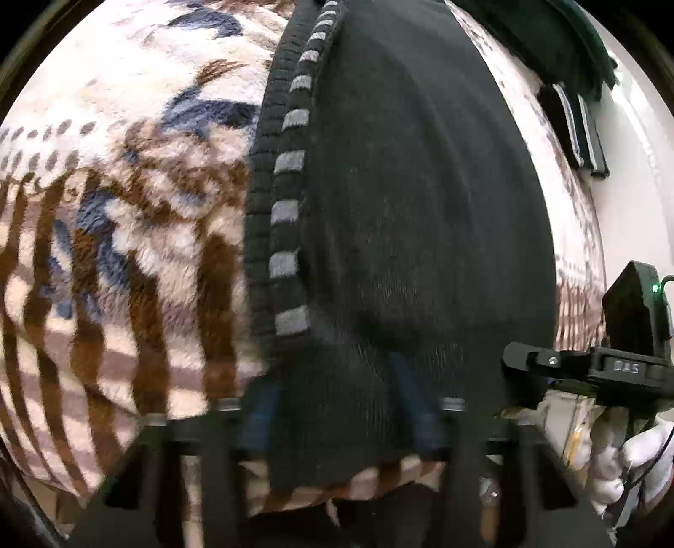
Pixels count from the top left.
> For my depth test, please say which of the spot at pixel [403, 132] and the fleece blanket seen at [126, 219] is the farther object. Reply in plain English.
The spot at pixel [403, 132] sits farther back.
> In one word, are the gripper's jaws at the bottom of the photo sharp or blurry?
Blurry
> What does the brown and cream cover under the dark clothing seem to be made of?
It seems to be made of soft, plush fleece fabric.
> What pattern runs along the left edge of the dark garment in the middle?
It has a row of light grey stripes alternating with black.
